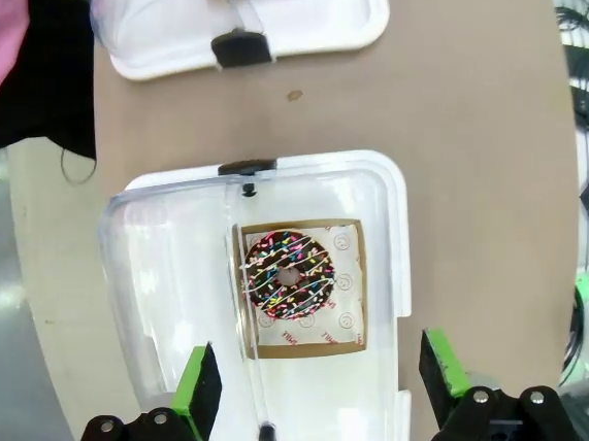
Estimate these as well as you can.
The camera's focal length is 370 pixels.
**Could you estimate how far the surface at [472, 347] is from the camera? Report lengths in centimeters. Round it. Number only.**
41

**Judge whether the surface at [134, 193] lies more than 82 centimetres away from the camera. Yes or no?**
No

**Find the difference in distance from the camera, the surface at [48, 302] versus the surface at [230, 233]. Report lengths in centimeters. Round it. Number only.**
104

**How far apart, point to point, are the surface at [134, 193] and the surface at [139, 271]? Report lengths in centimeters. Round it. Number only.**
10

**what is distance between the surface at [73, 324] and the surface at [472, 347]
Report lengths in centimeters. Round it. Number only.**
160

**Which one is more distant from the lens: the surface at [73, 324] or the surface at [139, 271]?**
surface at [73, 324]

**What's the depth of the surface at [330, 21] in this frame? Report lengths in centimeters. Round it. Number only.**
36

